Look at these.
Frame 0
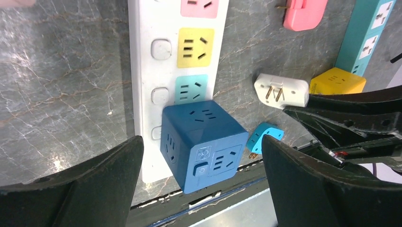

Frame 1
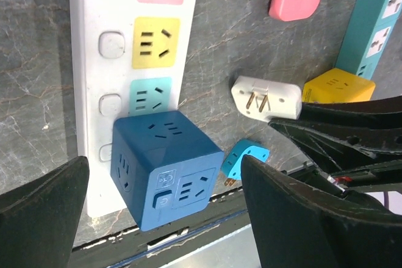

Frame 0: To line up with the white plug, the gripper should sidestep right.
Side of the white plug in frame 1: right.
